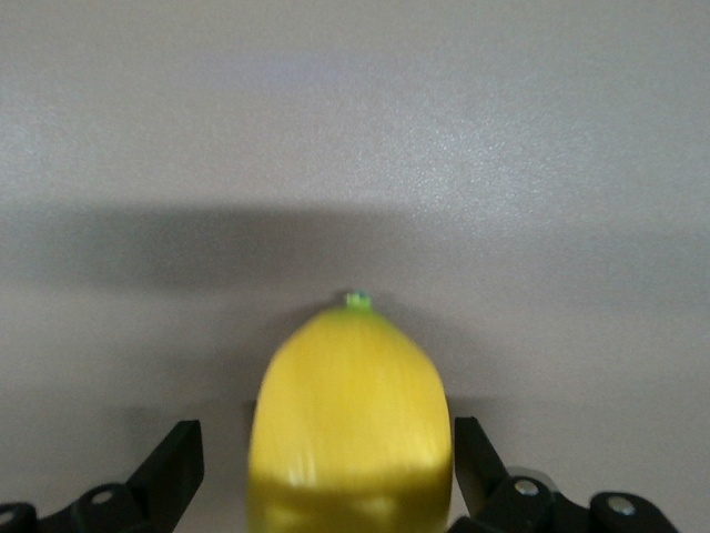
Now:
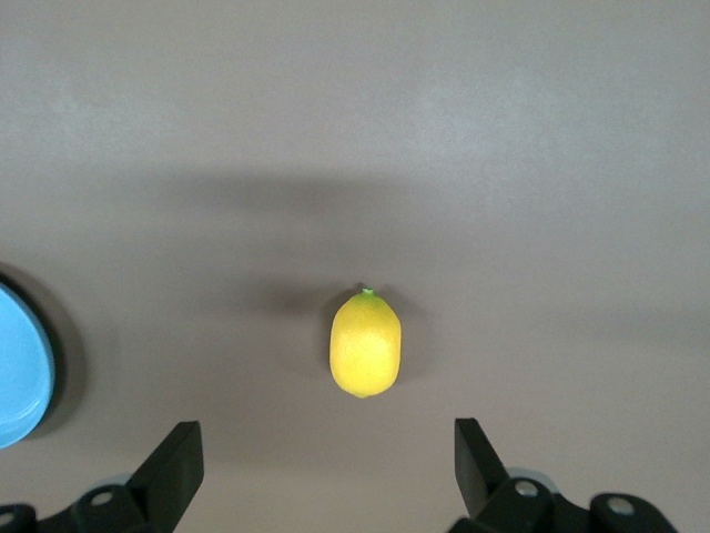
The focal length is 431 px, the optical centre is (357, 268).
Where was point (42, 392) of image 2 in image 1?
out of view
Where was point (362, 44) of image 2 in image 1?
out of view
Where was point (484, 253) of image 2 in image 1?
[612, 233]
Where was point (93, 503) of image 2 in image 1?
on the gripper
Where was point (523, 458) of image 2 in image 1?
out of view
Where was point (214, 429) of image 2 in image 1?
out of view
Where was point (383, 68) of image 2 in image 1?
out of view
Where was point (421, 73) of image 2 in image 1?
out of view
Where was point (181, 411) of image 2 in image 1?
out of view
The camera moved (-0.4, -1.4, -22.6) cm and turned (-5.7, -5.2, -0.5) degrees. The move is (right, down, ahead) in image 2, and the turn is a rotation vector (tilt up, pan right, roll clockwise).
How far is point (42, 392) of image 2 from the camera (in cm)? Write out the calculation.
Same point in image 1: out of view, so can't triangulate
Depth ≈ 41.5 cm
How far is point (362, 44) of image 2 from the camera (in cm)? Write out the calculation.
Same point in image 1: out of view, so can't triangulate
Depth ≈ 33.5 cm
